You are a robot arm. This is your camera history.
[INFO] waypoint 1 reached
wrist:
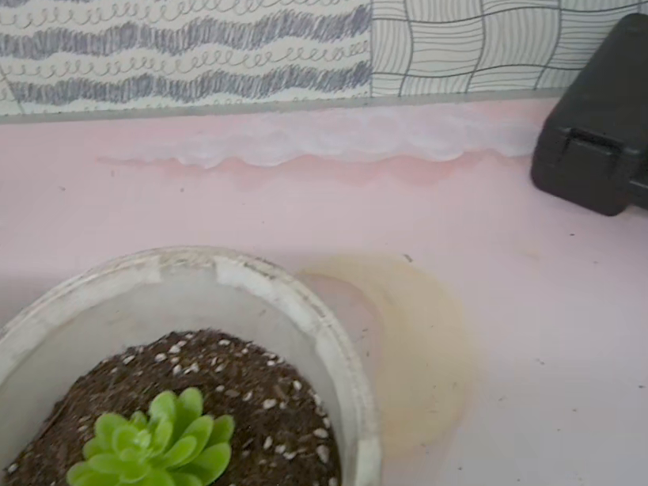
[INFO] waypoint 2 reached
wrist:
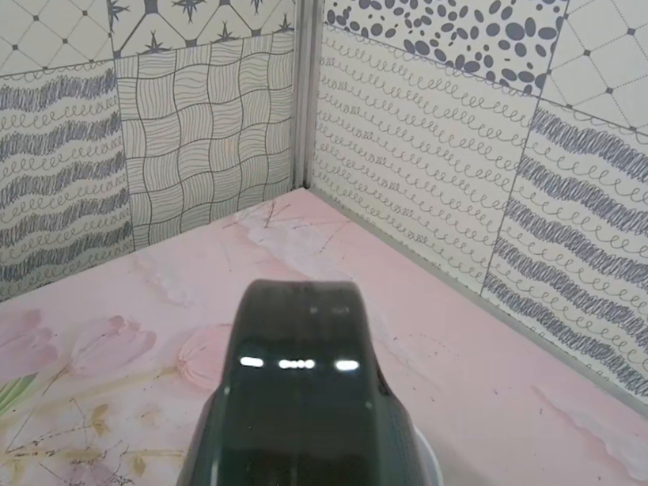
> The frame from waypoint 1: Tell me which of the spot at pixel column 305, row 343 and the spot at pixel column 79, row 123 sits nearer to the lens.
The spot at pixel column 305, row 343
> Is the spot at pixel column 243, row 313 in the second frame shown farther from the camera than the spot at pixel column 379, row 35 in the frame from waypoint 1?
No
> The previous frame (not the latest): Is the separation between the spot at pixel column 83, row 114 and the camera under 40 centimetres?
No
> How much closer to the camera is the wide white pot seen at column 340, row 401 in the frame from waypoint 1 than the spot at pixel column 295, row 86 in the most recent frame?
72.3 centimetres
